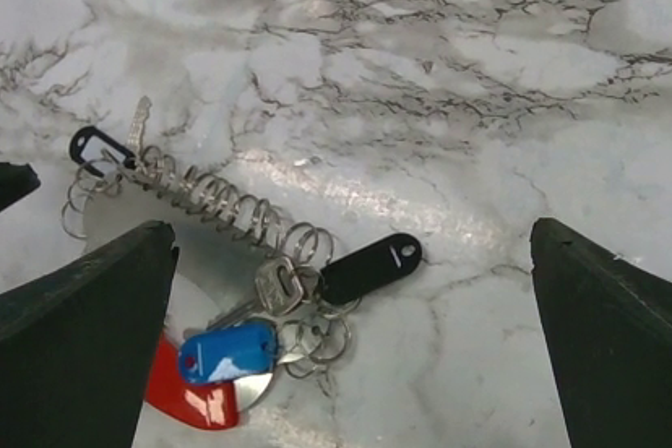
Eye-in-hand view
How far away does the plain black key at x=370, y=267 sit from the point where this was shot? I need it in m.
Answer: 0.278 m
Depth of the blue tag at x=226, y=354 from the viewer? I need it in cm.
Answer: 28.1 cm
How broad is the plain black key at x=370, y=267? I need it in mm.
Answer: 19 mm
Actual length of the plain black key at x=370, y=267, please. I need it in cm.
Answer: 5.1 cm
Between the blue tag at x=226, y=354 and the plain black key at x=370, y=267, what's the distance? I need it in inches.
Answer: 3.0 in
